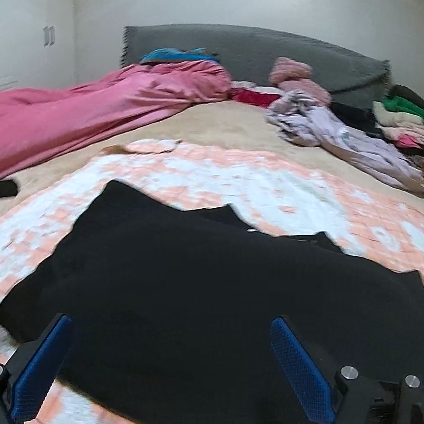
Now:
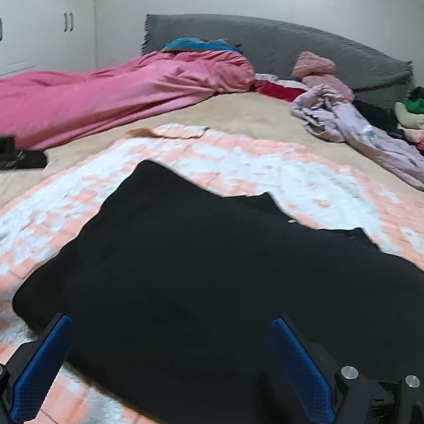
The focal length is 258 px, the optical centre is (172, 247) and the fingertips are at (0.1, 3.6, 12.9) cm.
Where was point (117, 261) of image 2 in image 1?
[85, 275]
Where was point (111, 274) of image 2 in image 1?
[80, 287]
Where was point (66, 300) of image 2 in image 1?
[44, 313]
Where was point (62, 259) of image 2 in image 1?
[39, 275]
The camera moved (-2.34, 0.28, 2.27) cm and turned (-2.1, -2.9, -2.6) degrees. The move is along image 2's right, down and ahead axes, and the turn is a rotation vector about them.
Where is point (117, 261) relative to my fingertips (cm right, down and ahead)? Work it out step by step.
Match in image 1: (85, 275)
Lens distortion: too large to triangulate
Estimated depth ≈ 20.1 cm
Right of the camera = (x - centre x) · depth / focal length = (117 - 172) · 20.1 / 258 = -4.3 cm
Down from the camera = (y - centre y) · depth / focal length = (261 - 247) · 20.1 / 258 = 1.1 cm
From the fingertips = (right, down, depth) - fingertips = (-4.3, 1.1, 20.1) - (0.1, 3.6, 12.9) = (-4.4, -2.5, 7.2) cm
Between the fingers? no
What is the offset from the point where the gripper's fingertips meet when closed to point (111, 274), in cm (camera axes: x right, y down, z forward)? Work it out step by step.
Match in image 1: (80, 287)
Lens distortion: too large to triangulate
Estimated depth ≈ 19.0 cm
Right of the camera = (x - centre x) · depth / focal length = (111 - 172) · 19.0 / 258 = -4.5 cm
Down from the camera = (y - centre y) · depth / focal length = (274 - 247) · 19.0 / 258 = 2.0 cm
From the fingertips = (right, down, depth) - fingertips = (-4.5, 2.0, 19.0) - (0.1, 3.6, 12.9) = (-4.6, -1.6, 6.1) cm
Between the fingers? no
